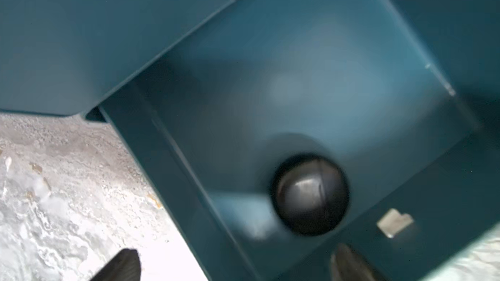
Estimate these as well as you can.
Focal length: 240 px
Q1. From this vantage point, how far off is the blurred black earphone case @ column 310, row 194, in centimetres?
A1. 14.4 centimetres

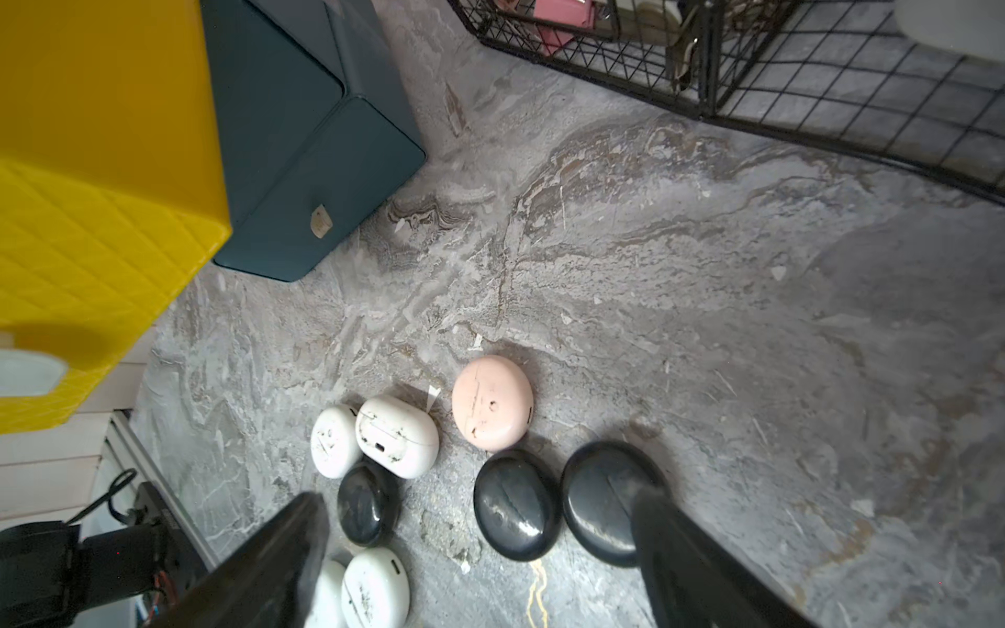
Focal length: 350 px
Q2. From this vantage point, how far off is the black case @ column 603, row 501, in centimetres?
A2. 15.6 centimetres

